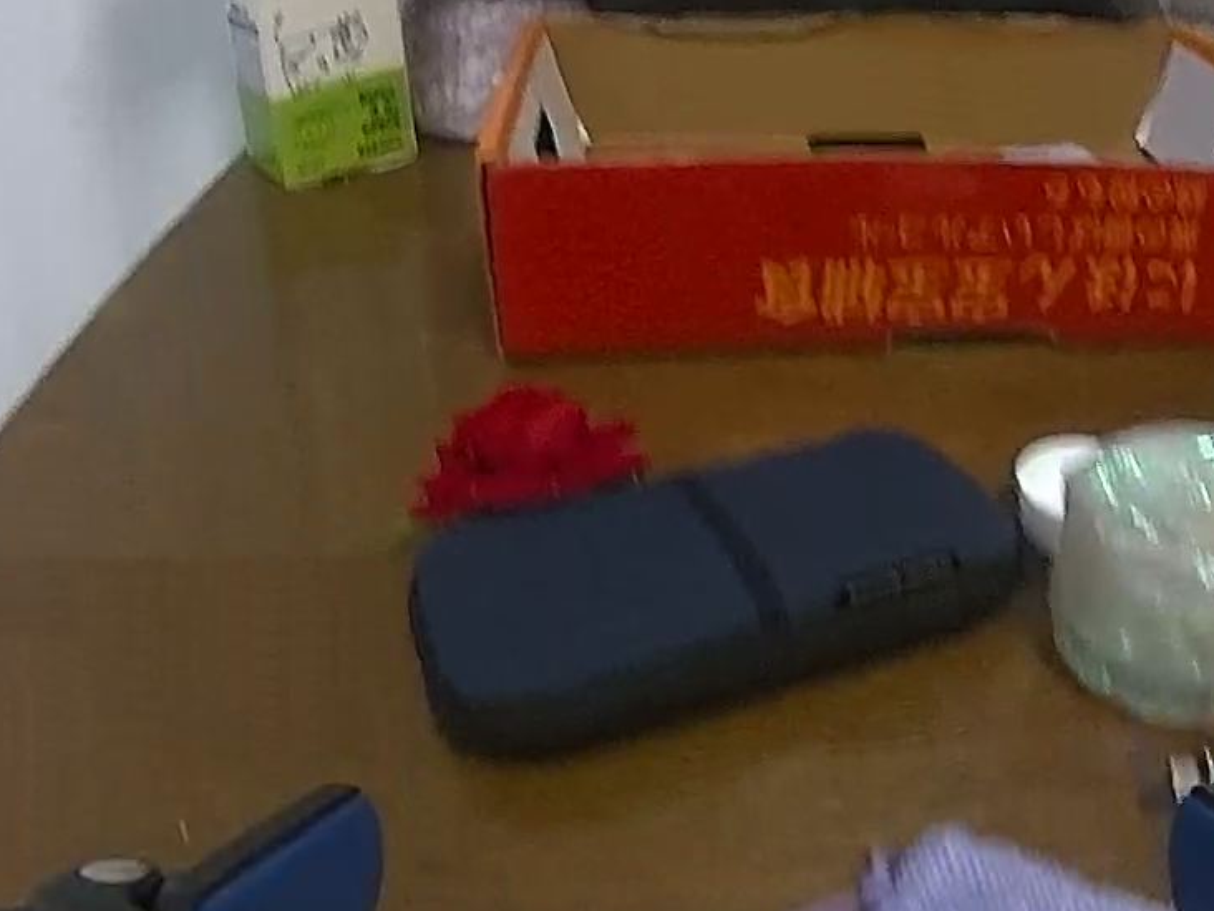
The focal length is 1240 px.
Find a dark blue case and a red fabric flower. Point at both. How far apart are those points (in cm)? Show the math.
Dark blue case: pixel (712, 589), depth ~ 26.7 cm
Red fabric flower: pixel (529, 457), depth ~ 30.0 cm
Gap in the image plane ~ 5.5 cm
Depth gap = 30.0 - 26.7 = 3.3 cm
Total distance = sqrt(gap in the image plane**2 + depth gap**2) = sqrt(5.5**2 + 3.3**2) = 6.4 cm
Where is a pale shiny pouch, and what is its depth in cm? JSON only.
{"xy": [1168, 573], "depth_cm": 25.0}
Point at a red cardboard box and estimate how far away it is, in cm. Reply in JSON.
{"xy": [936, 249], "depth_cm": 39.7}
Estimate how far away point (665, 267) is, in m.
0.391
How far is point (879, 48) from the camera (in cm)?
57.6
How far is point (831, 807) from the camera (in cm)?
25.1
